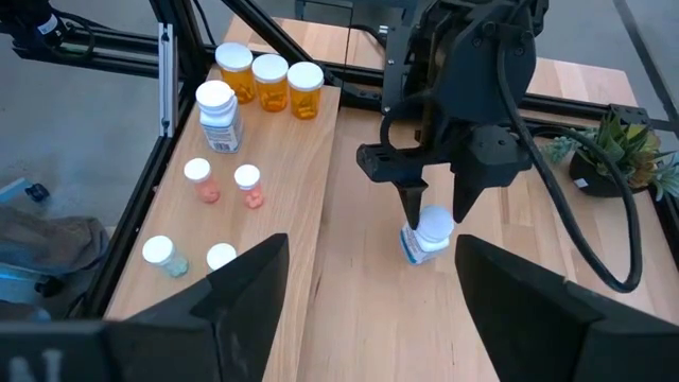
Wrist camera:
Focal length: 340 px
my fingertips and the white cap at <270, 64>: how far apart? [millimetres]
379 millimetres

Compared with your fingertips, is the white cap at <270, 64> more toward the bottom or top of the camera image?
top

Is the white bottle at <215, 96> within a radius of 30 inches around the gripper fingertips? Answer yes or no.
yes

